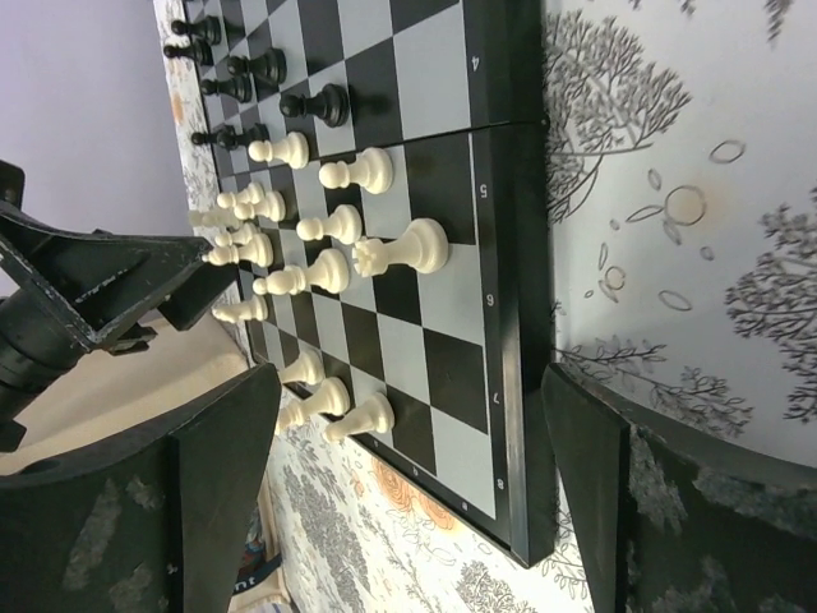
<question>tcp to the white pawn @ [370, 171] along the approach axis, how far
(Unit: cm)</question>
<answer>6.7</answer>
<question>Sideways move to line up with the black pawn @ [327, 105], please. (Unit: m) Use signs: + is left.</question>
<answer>0.030</answer>
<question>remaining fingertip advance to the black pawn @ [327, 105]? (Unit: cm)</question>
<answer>9.7</answer>
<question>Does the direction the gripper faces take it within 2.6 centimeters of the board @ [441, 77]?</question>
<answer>no</answer>
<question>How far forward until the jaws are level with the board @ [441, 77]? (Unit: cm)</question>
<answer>6.1</answer>
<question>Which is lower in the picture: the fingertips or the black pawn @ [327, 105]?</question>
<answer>the fingertips</answer>
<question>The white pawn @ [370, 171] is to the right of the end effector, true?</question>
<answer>no</answer>
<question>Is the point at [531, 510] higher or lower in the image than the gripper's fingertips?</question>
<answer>lower</answer>
